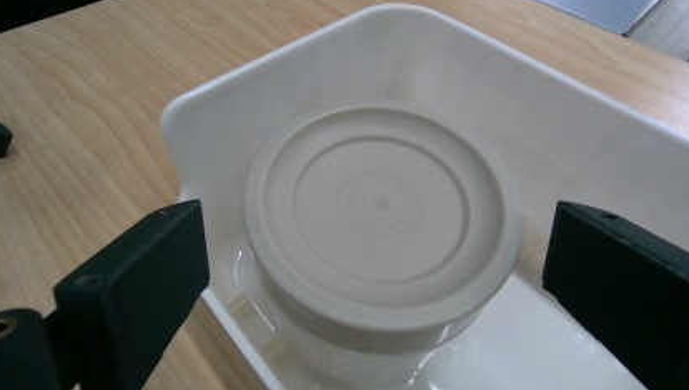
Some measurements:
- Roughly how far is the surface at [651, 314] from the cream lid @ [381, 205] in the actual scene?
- 6.3 centimeters.
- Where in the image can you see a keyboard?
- This image doesn't seem to have a keyboard in it.
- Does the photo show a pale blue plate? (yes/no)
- No.
